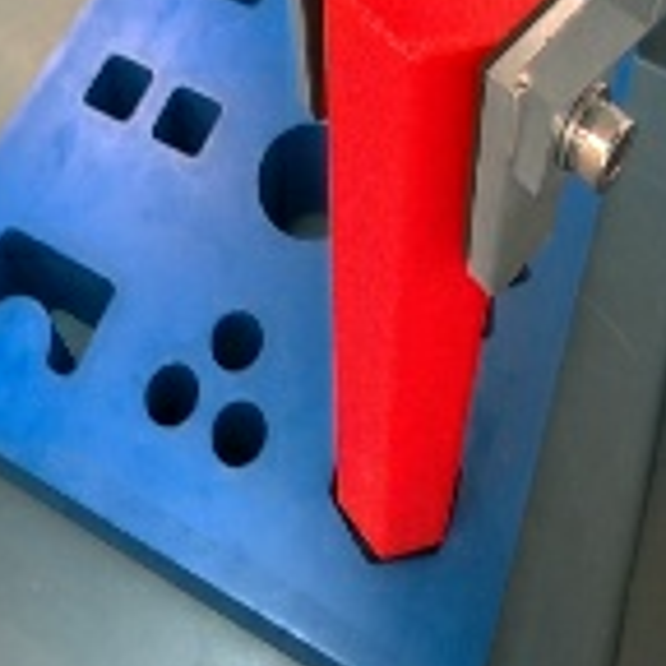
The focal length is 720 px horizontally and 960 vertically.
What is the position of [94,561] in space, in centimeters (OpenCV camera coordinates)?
(-9.1, 6.6, 28.8)

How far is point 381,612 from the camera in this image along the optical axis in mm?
229

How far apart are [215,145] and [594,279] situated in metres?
0.17

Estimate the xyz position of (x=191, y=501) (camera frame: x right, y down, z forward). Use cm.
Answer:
(-4.6, 4.2, 24.3)

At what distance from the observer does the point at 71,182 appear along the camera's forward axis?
0.29m

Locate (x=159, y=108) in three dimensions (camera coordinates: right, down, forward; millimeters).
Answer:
(-71, -69, 300)

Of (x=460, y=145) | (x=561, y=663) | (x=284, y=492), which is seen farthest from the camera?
(x=561, y=663)

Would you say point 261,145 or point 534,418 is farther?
point 261,145

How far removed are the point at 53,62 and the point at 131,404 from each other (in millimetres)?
128

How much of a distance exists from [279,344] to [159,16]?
0.438ft

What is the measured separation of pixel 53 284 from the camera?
304 millimetres

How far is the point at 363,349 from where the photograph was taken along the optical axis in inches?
6.82

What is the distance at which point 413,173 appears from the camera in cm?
12.9

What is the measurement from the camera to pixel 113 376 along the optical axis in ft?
0.85

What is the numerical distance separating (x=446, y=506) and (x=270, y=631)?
0.07 m

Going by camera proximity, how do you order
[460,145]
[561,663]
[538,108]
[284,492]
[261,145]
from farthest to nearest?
[261,145], [561,663], [284,492], [460,145], [538,108]

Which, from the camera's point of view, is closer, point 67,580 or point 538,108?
point 538,108

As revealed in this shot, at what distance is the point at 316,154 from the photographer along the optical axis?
309 mm

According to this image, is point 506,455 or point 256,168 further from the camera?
point 256,168

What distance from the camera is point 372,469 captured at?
0.654 ft

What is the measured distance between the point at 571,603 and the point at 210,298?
0.16m

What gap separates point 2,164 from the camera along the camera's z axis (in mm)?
292

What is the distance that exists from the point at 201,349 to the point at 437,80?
0.533ft
